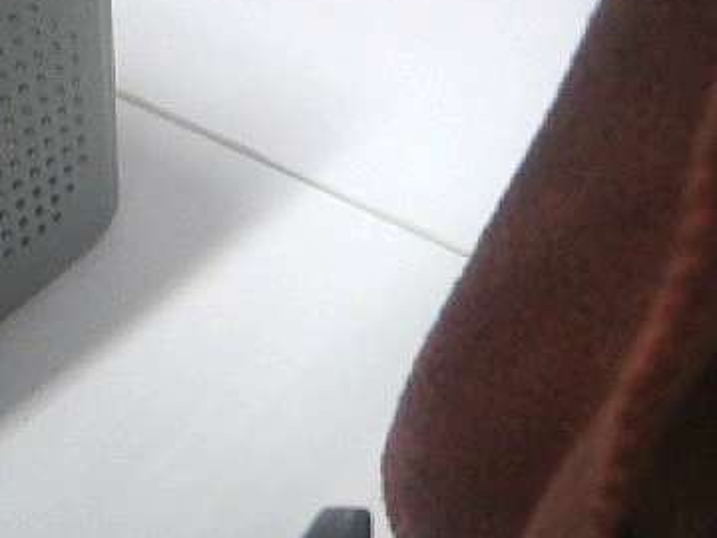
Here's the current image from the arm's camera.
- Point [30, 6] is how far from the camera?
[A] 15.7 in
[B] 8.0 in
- A
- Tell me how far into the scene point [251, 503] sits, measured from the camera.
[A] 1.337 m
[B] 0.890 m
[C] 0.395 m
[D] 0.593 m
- C
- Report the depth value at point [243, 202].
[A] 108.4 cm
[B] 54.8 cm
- B
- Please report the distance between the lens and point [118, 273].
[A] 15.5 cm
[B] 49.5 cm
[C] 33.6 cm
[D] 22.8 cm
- B
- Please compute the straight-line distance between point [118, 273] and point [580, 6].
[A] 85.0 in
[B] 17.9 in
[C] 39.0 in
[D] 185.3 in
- B
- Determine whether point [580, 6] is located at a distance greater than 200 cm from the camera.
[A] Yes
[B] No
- B
